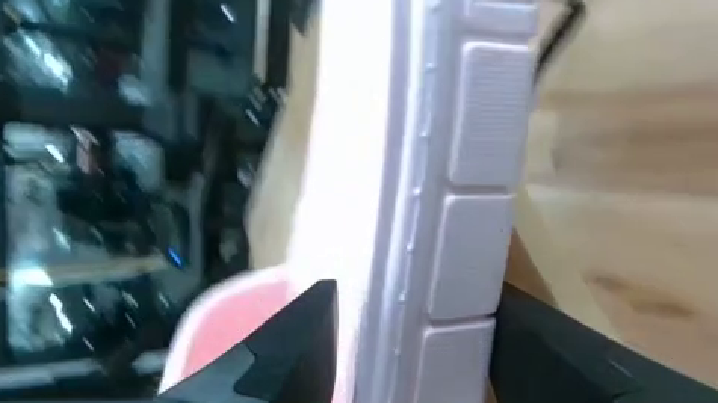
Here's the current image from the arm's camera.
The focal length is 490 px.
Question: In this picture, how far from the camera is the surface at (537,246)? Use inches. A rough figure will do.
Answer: 12 in

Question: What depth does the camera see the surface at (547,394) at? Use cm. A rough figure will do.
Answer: 7 cm

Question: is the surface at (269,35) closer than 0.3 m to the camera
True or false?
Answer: False

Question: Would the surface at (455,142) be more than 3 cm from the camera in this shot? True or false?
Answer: True

